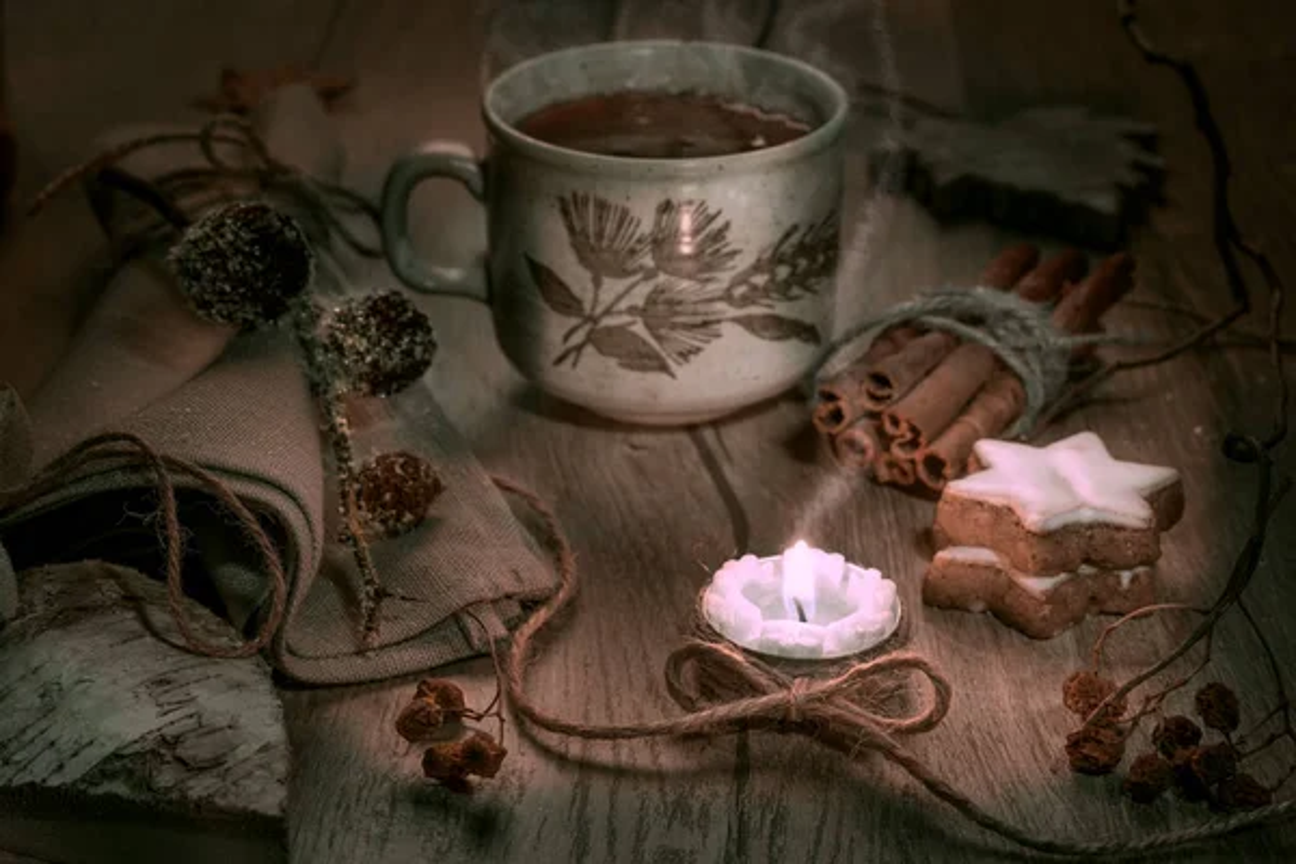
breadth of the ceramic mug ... 3.4 inches
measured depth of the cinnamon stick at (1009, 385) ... 24.5 inches
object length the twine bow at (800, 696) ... 2.2 inches
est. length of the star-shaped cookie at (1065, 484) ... 1.9 inches
